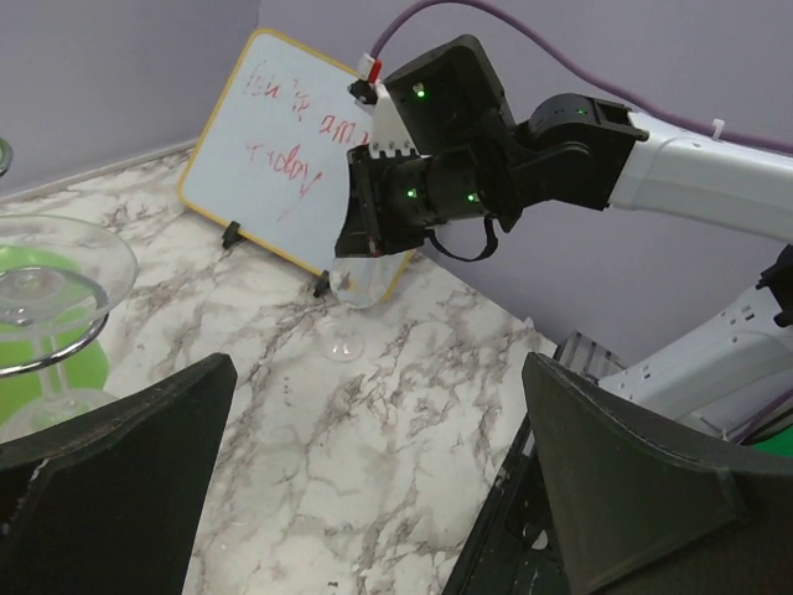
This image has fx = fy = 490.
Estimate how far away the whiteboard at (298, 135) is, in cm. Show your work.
Real size ≈ 27.8 cm
Endpoints: (248, 238), (334, 62)
Size in pixels = √((334 - 248)² + (238 - 62)²) = 196 px
Depth = focal length · real size / size in pixels = 490 · 27.8 / 196 = 69.5 cm
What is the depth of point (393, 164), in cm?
42.4
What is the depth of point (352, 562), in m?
0.468
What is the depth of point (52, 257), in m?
0.180
